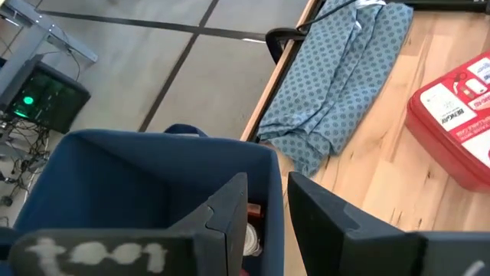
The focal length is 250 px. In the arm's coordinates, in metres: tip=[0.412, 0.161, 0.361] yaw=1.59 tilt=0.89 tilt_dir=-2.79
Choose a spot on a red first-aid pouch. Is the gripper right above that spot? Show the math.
Red first-aid pouch: at (448, 106)
Going straight down, the gripper lands at: (334, 246)
Gap right in the picture ≈ 0.183 m
Gap up in the picture ≈ 0.164 m
Picture right, in the arm's axes = (cos(yaw), sin(yaw)) = (cos(1.59), sin(1.59)) = (-0.019, 1.000)
Picture up, in the arm's axes = (-sin(yaw), cos(yaw)) = (-1.000, -0.019)
Move = gap right · picture right + gap up · picture up = 0.183 · (-0.019, 1.000) + 0.164 · (-1.000, -0.019) = (-0.167, 0.180) m
Goal = tip + move = (0.412, 0.161) + (-0.167, 0.180) = (0.245, 0.341) m
Length of the move = √((-0.167)² + 0.180²) = 0.246 m
Lined up (within 0.02 m)? 0.246 ≥ 0.02, so no
